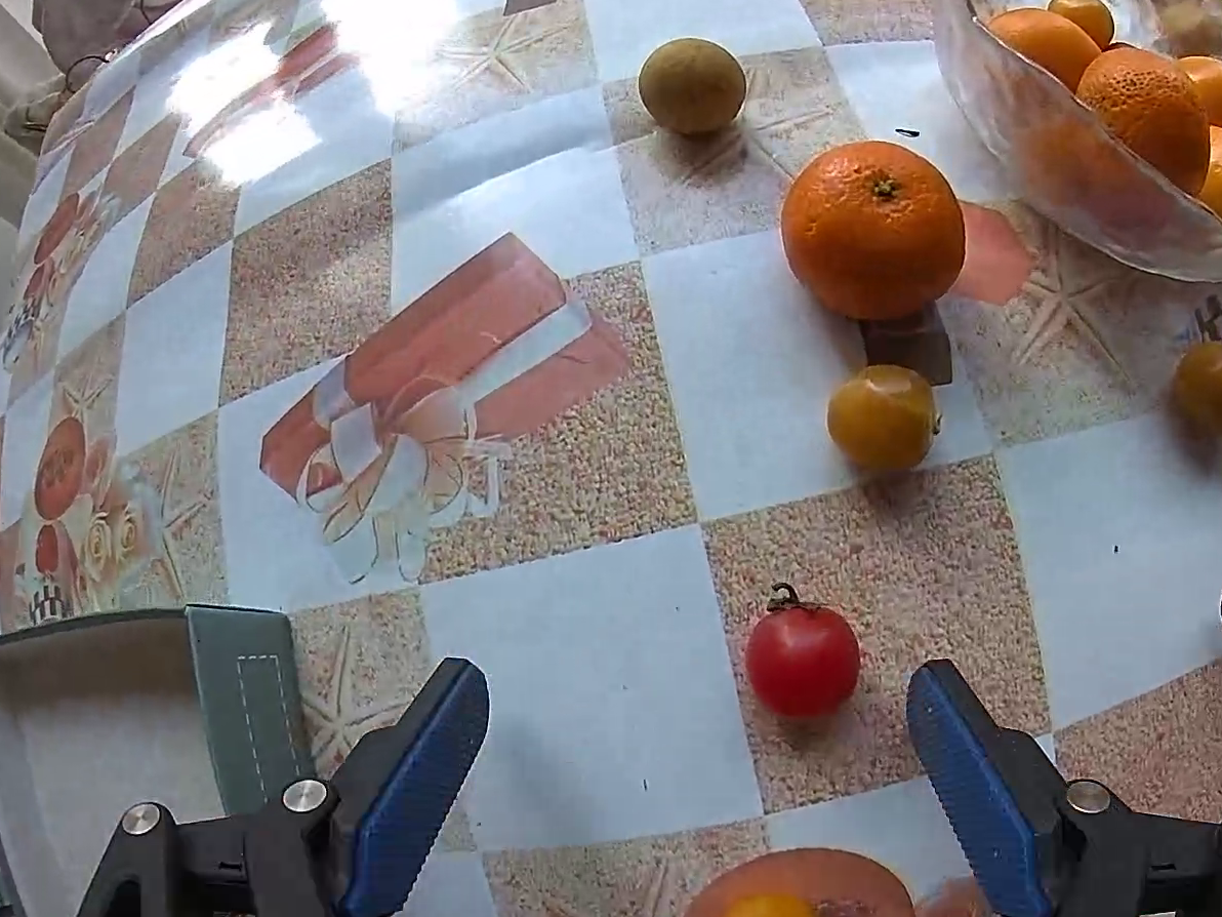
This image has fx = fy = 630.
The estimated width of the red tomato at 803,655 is 0.022 m.
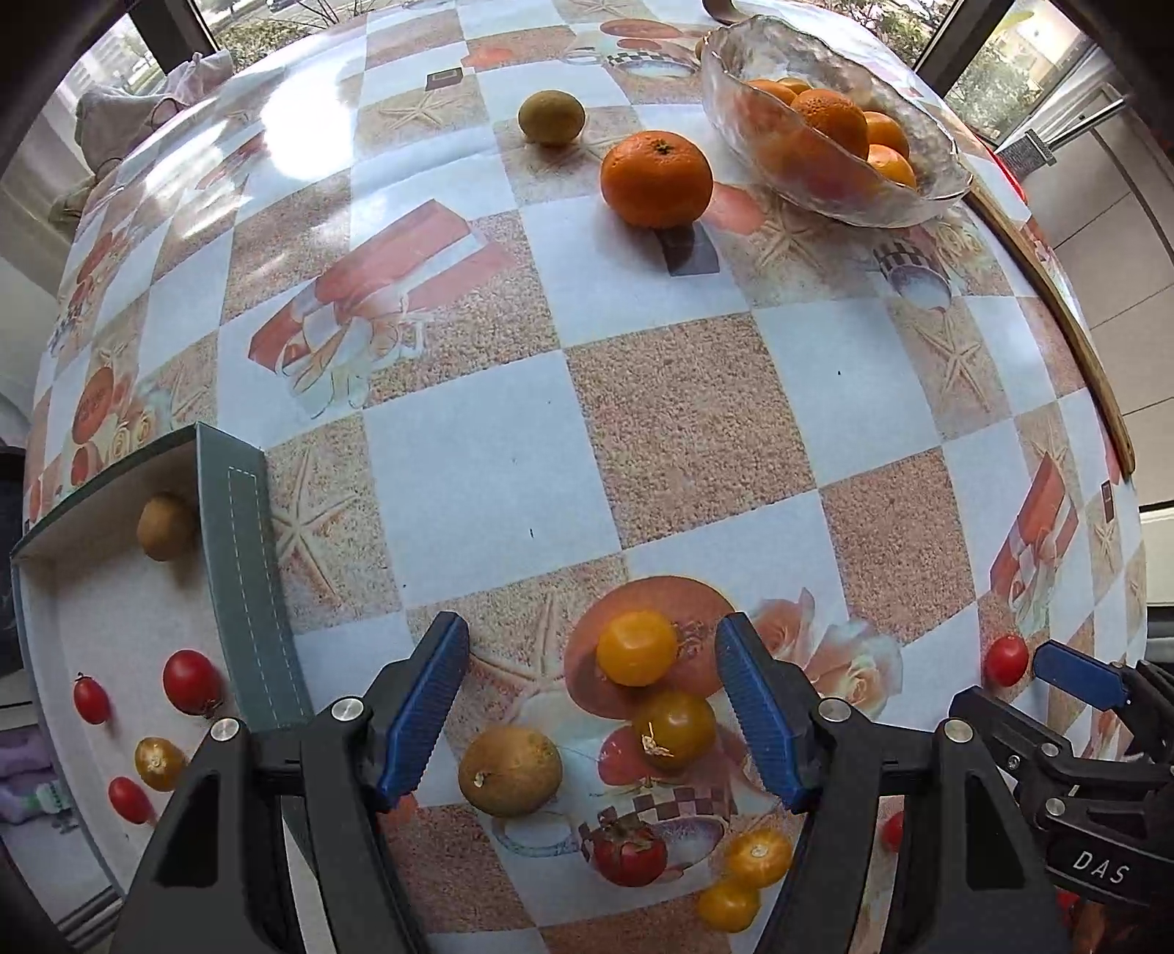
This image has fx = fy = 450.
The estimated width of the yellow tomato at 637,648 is 0.021 m.
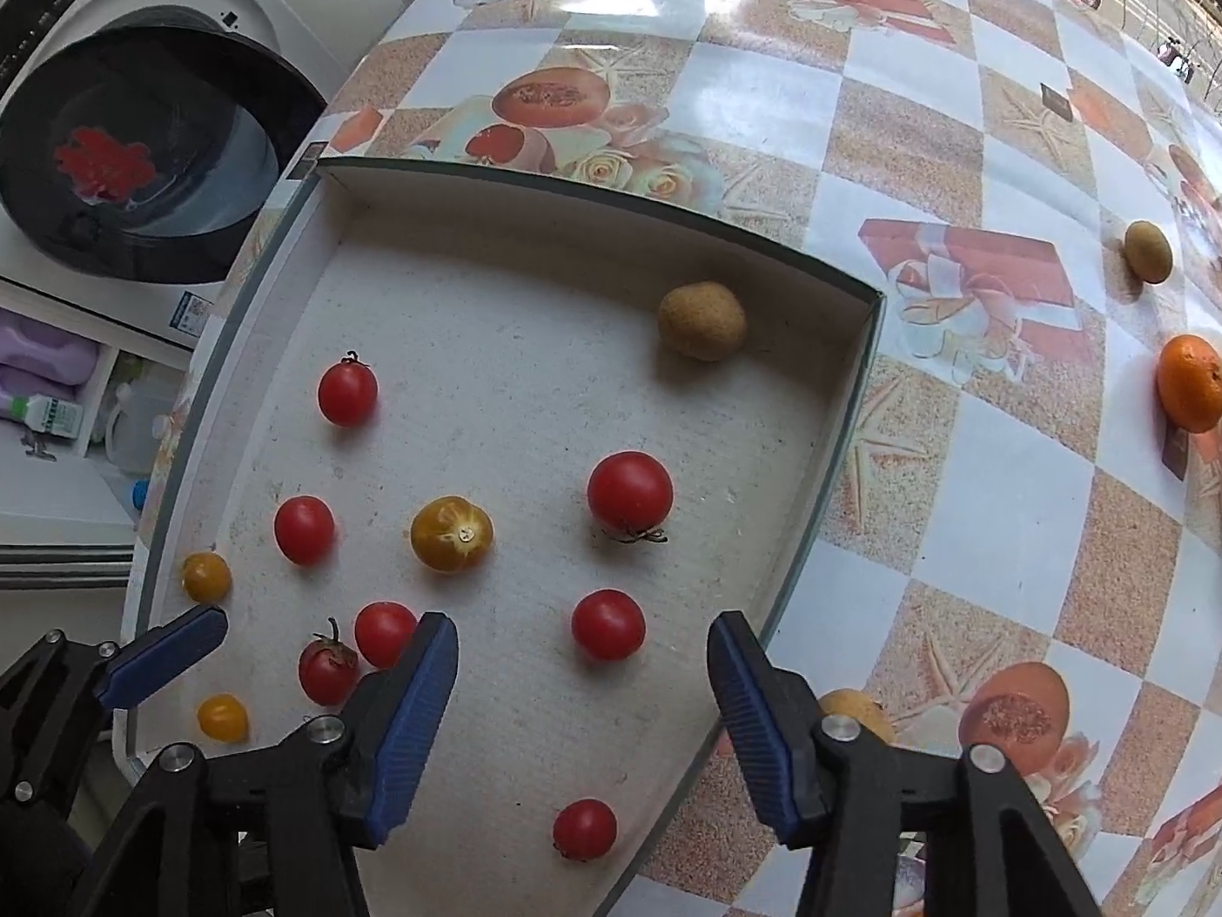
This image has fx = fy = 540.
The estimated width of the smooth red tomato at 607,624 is 0.020 m.
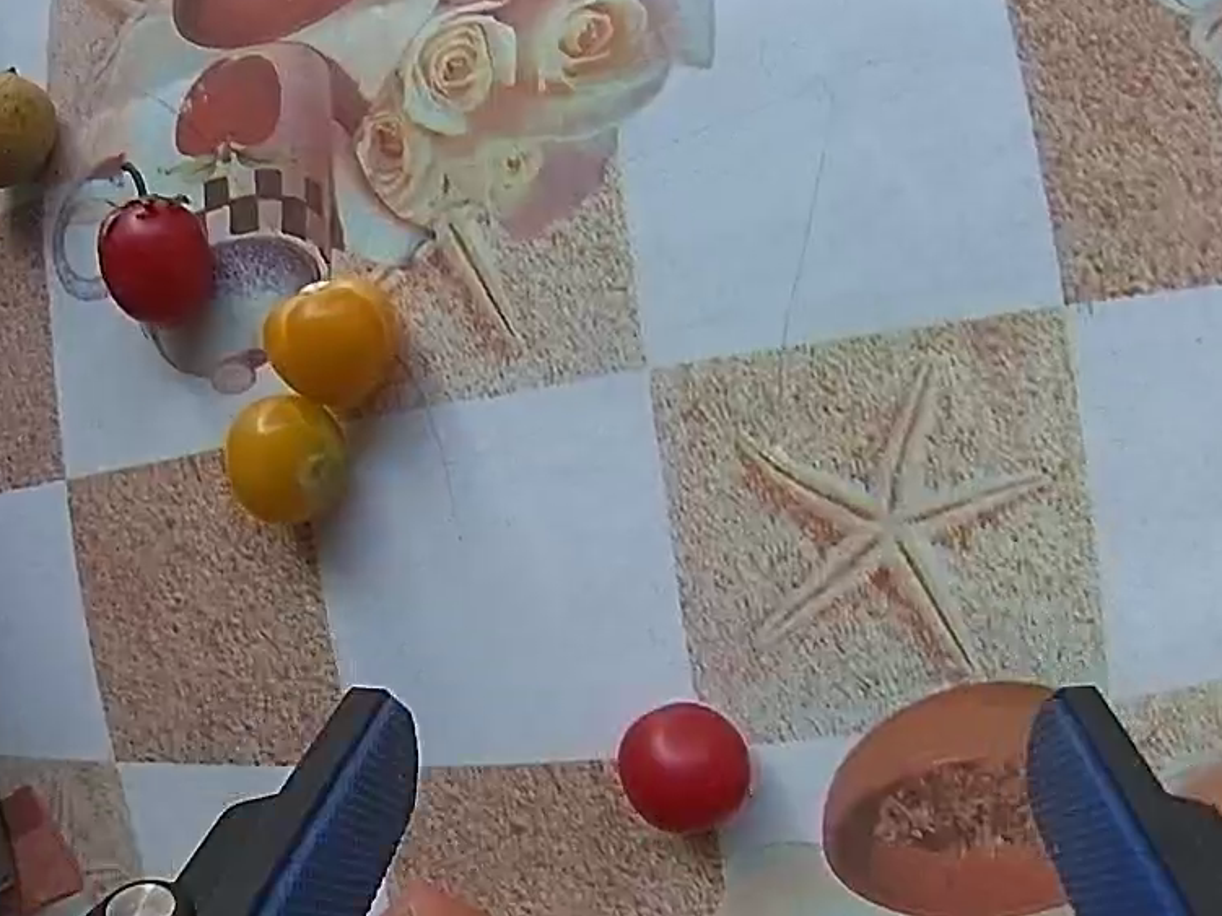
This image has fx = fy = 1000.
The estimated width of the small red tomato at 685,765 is 0.020 m.
